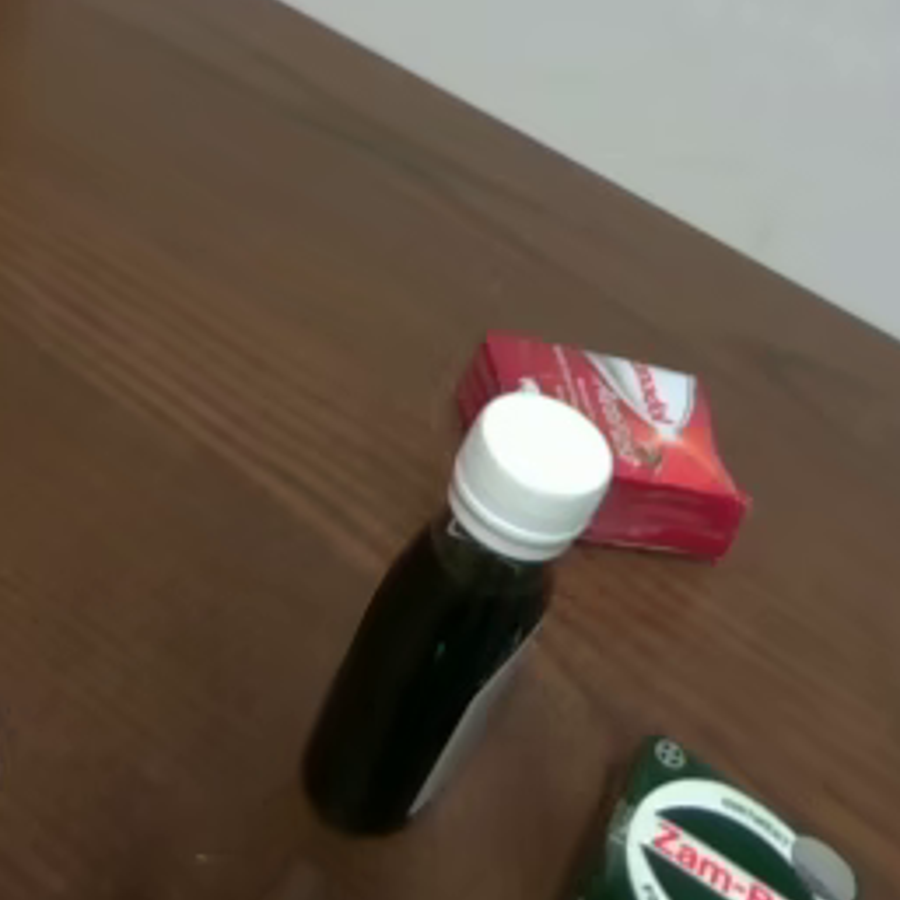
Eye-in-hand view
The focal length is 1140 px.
To grasp the white cap at (530, 481), what opening width is needed?
1: 2.9 centimetres 2: 6.2 centimetres
=> 1
camera to the green Zam-Buk box at (709, 866) distance pls
1: 14.7 centimetres 2: 46.8 centimetres 3: 26.3 centimetres
=> 3
Please compare the white cap at (530, 481) and the red box at (677, 506) and say which is nearer to the camera.
1: the red box 2: the white cap
=> 2
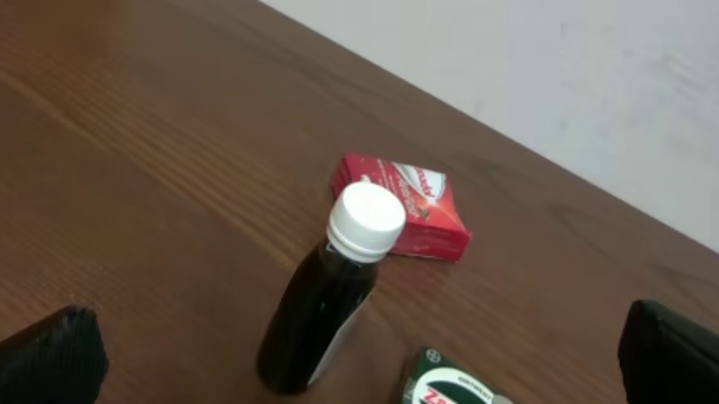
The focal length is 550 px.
camera to the red box at (436, 236) distance pls
1: 20.4 centimetres 2: 69.1 centimetres 3: 37.6 centimetres 4: 126.9 centimetres
=> 3
